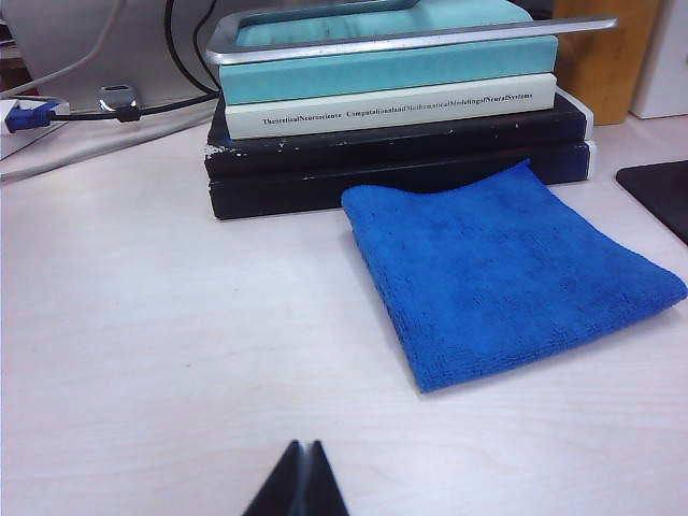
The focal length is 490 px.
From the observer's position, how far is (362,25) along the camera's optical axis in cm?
42.3

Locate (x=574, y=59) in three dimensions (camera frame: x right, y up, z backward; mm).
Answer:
(201, 176, -440)

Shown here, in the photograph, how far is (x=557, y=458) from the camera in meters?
0.210

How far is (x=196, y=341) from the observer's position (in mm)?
278

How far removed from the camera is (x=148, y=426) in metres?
0.237

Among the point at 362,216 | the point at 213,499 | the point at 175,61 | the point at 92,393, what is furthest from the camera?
the point at 175,61

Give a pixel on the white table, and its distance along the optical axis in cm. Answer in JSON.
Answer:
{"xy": [162, 321], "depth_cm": 29.3}

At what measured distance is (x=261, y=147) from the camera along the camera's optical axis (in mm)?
365

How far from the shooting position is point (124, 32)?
1.770ft

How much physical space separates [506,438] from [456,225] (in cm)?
15.2

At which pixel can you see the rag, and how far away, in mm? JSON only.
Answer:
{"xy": [503, 267], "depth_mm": 295}

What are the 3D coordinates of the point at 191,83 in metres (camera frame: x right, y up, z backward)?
(-0.179, 0.196, -0.555)

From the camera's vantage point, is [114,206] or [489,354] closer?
[489,354]

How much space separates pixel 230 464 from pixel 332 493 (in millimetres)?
52

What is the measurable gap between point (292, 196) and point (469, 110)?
5.99 inches

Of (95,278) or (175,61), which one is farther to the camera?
(175,61)

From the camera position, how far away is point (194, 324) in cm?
29.0

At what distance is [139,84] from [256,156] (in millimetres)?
304

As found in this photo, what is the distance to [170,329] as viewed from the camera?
28.8 centimetres
